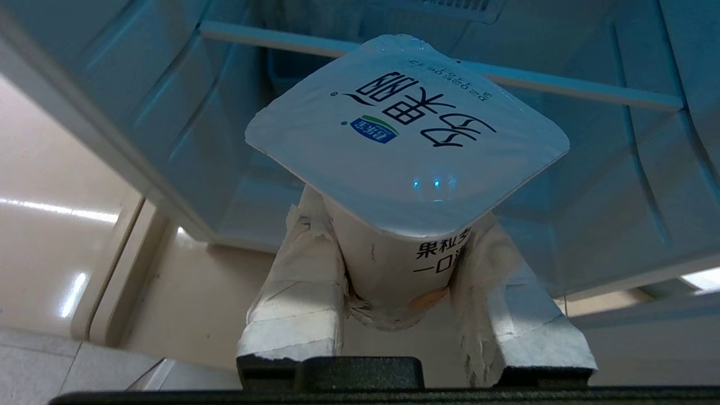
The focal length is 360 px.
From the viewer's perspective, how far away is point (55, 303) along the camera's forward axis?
1.124ft

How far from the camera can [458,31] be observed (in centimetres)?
34.6

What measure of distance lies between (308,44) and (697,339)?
26.6 cm

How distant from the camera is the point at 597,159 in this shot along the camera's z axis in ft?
0.948

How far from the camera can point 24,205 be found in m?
0.379

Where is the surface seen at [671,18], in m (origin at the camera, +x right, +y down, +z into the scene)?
(0.194, -0.115, 0.227)

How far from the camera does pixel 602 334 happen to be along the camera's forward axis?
26.3cm

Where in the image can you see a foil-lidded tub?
[406, 169]

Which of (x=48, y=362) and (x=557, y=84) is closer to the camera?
(x=557, y=84)

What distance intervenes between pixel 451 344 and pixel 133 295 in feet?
1.005

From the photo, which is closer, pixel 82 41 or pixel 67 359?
pixel 82 41

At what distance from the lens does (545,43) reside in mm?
336

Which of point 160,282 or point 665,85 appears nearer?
point 665,85

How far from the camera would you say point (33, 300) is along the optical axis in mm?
343

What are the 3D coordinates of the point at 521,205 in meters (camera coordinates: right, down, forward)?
(0.154, 0.002, 0.349)

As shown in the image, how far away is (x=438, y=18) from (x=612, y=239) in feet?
0.782

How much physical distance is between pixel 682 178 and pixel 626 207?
0.047 meters

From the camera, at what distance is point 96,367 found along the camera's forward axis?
1.114 metres
